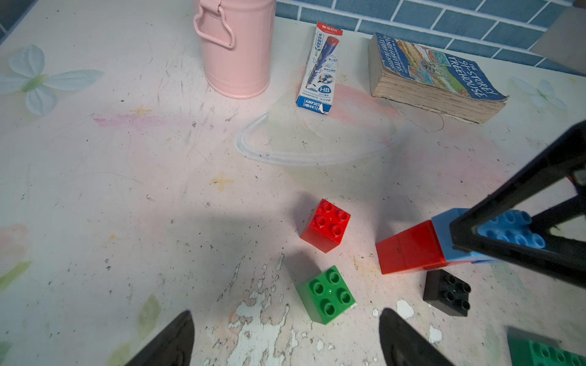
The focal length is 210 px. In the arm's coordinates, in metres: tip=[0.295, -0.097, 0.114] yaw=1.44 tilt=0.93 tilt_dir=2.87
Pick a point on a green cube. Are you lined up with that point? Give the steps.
Green cube: at (326, 296)
Spot straight below the gripper: (264, 307)
Error right in the picture ≈ 0.046 m
Error up in the picture ≈ 0.008 m
Picture right, in the arm's axes = (cos(yaw), sin(yaw)) = (cos(1.44), sin(1.44)) = (0.130, 0.991)
Picture up, in the arm's axes = (-sin(yaw), cos(yaw)) = (-0.991, 0.130)
Move = error right · picture right + error up · picture up = 0.046 · (0.130, 0.991) + 0.008 · (-0.991, 0.130) = (-0.002, 0.047) m
Goal = tip + move = (0.295, -0.097) + (-0.002, 0.047) = (0.293, -0.050) m
Distance to move = √((-0.002)² + 0.047²) = 0.047 m
Lined up (within 0.02 m)? 0.047 ≥ 0.02, so no
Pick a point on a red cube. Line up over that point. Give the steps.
Red cube: at (322, 234)
Spot straight below the gripper: (264, 307)
Error right in the picture ≈ 0.047 m
Error up in the picture ≈ 0.057 m
Picture right, in the arm's axes = (cos(yaw), sin(yaw)) = (cos(1.44), sin(1.44)) = (0.130, 0.991)
Picture up, in the arm's axes = (-sin(yaw), cos(yaw)) = (-0.991, 0.130)
Move = error right · picture right + error up · picture up = 0.047 · (0.130, 0.991) + 0.057 · (-0.991, 0.130) = (-0.050, 0.054) m
Goal = tip + move = (0.295, -0.097) + (-0.050, 0.054) = (0.245, -0.043) m
Distance to move = √((-0.050)² + 0.054²) = 0.074 m
Already lined up (within 0.02 m)? 0.074 ≥ 0.02, so no
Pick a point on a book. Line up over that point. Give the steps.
Book: at (424, 78)
Spot straight below the gripper: (264, 307)
Error right in the picture ≈ 0.228 m
Error up in the picture ≈ 0.295 m
Picture right, in the arm's axes = (cos(yaw), sin(yaw)) = (cos(1.44), sin(1.44)) = (0.130, 0.991)
Picture up, in the arm's axes = (-sin(yaw), cos(yaw)) = (-0.991, 0.130)
Move = error right · picture right + error up · picture up = 0.228 · (0.130, 0.991) + 0.295 · (-0.991, 0.130) = (-0.263, 0.264) m
Goal = tip + move = (0.295, -0.097) + (-0.263, 0.264) = (0.032, 0.167) m
Distance to move = √((-0.263)² + 0.264²) = 0.373 m
Already lined up (within 0.02 m)? 0.373 ≥ 0.02, so no
